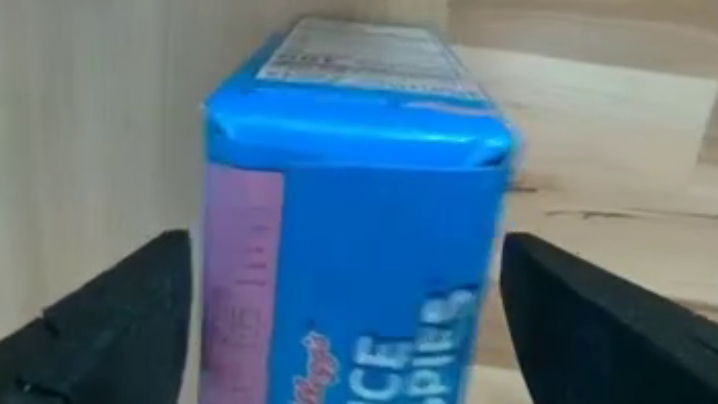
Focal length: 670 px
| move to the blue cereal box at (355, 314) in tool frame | Left: 0.2 centimeters, then down: 0.1 centimeters, then back: 1.3 centimeters. |
